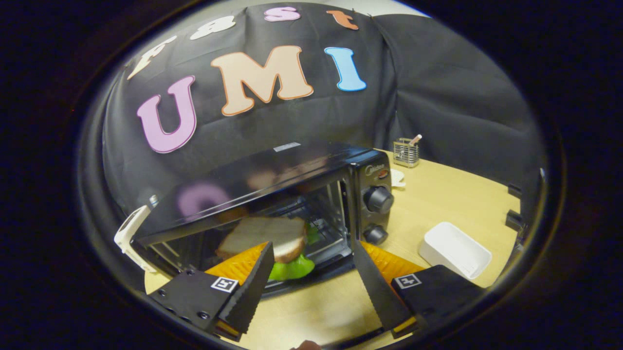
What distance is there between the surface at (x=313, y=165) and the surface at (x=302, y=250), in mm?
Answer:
Roughly 112 mm
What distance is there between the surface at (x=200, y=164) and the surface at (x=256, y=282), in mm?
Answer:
Roughly 574 mm
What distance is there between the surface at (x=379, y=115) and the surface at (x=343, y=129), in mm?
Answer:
Roughly 262 mm
